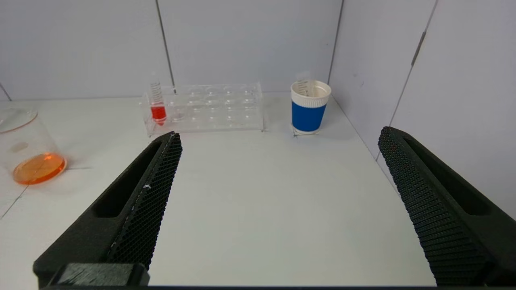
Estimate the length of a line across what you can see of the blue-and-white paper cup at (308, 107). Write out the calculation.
True span ≈ 6.3 cm
Endpoints: (291, 107), (325, 107)
Span in the image = 325 - 291 = 34 px
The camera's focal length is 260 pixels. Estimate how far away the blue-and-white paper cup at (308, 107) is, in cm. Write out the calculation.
Depth = focal length × true span / span in the image = 260 × 6.3 / 34 = 48.2 cm
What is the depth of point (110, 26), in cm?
55.8
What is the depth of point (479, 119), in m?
0.274
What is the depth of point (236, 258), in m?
0.332
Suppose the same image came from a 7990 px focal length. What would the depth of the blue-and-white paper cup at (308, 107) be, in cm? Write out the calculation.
Depth = focal length × true span / span in the image = 7990 × 6.3 / 34 = 1480.5 cm
